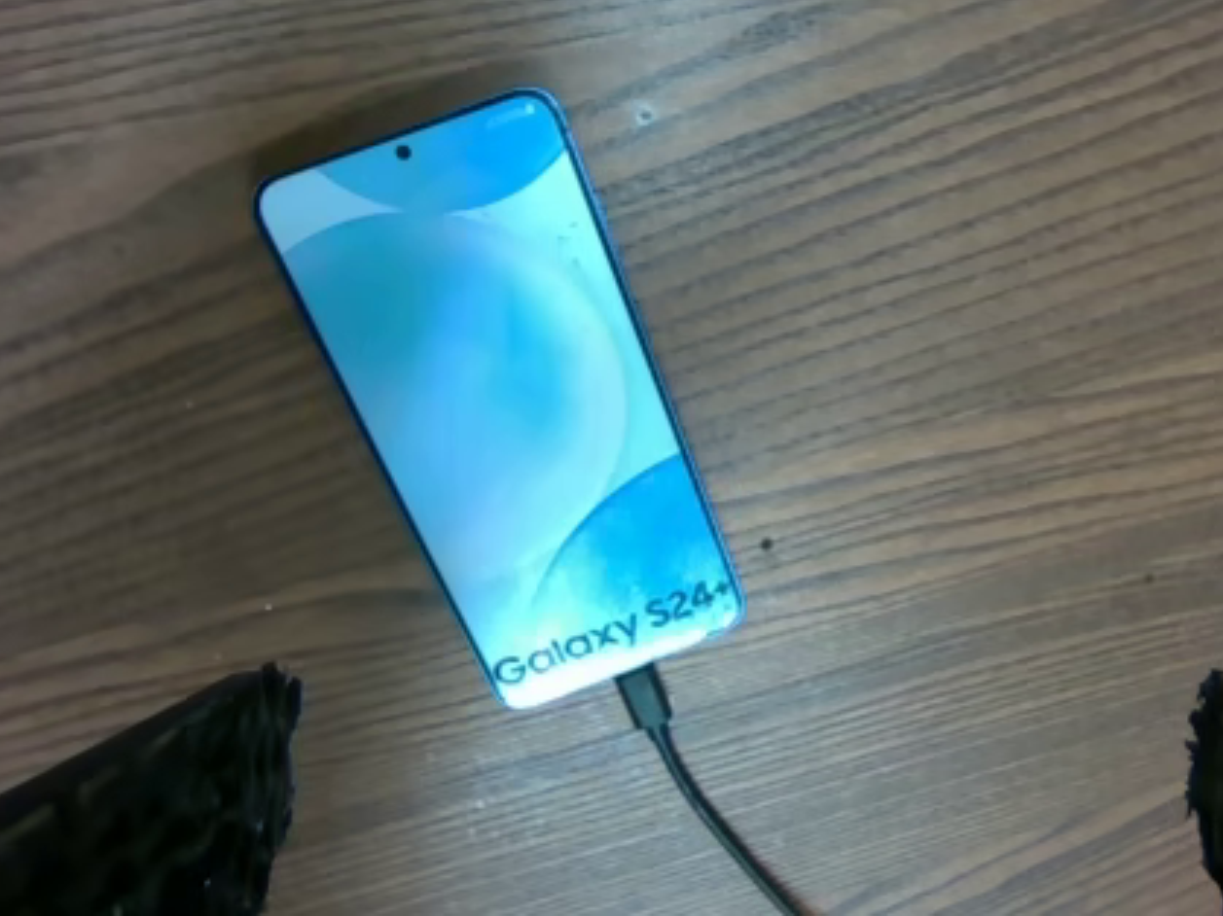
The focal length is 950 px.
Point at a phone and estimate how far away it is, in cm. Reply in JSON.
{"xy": [439, 240], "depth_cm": 22.6}
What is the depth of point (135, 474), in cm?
23.8
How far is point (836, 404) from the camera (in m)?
0.272
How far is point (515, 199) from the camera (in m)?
0.227
